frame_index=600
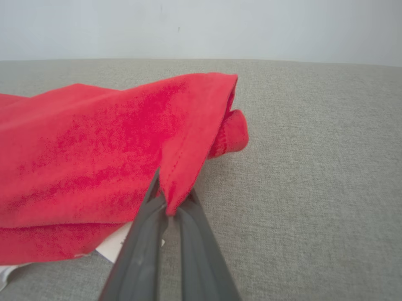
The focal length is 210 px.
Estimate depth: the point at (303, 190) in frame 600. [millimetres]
150 mm
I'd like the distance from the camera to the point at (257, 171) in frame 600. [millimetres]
161 mm
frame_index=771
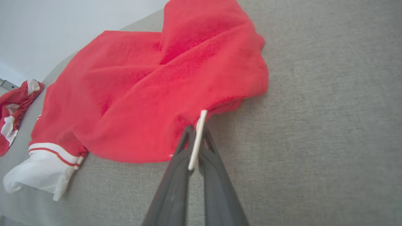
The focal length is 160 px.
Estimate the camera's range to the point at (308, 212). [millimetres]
96 mm
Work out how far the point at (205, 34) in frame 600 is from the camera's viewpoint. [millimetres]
432 mm
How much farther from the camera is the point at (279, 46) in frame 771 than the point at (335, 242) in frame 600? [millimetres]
42 mm
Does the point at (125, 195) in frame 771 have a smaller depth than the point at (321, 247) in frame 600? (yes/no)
No
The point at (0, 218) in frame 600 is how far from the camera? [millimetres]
111 mm
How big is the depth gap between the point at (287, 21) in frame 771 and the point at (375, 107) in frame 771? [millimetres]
75 mm
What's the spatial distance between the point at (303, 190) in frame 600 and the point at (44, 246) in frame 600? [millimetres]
180 mm
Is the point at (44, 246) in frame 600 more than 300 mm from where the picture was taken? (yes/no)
No
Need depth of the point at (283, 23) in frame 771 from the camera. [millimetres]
184 mm
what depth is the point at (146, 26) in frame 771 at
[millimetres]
345 mm
